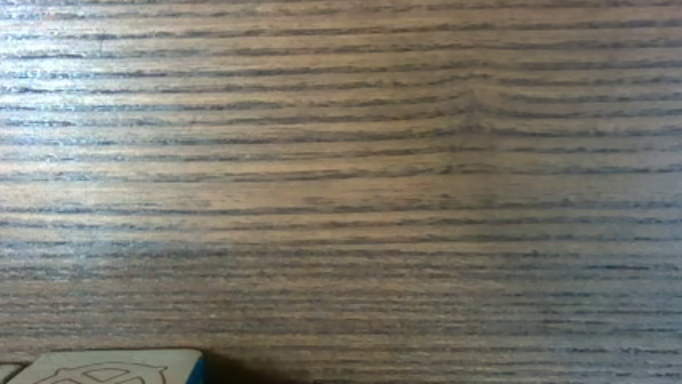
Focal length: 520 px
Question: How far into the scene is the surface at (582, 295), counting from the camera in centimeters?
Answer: 9.6 cm

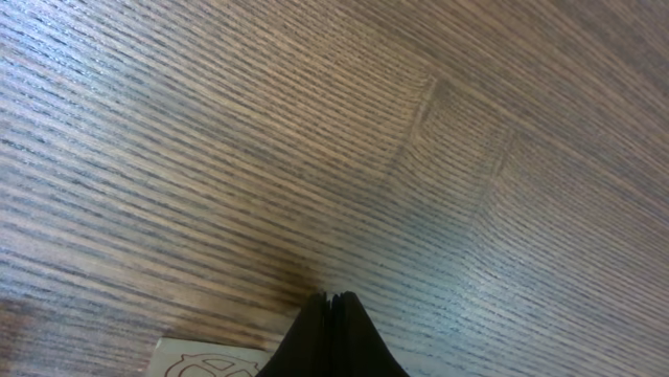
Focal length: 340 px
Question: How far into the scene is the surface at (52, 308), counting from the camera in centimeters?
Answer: 8.3 cm

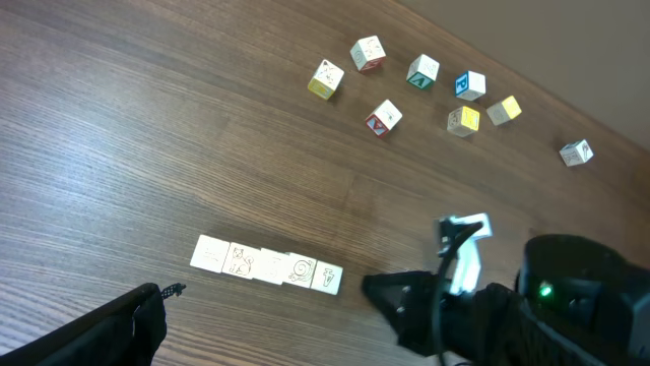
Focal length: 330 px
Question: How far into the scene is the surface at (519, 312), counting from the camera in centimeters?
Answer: 7.8 cm

